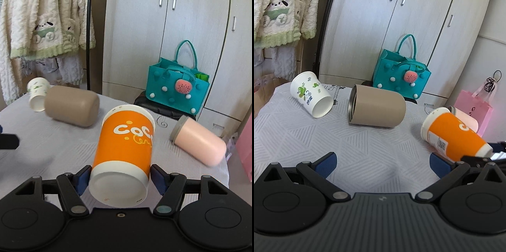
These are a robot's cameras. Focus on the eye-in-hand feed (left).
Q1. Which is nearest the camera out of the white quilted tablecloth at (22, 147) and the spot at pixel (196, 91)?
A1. white quilted tablecloth at (22, 147)

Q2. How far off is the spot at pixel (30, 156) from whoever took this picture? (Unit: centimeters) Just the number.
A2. 21.7

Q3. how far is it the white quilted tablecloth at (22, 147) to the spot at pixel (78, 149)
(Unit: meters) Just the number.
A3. 0.121

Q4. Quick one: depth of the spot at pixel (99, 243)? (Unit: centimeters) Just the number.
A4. 3.6

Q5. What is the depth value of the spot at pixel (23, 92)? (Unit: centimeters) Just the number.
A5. 81.9

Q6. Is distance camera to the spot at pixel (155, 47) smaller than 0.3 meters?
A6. No

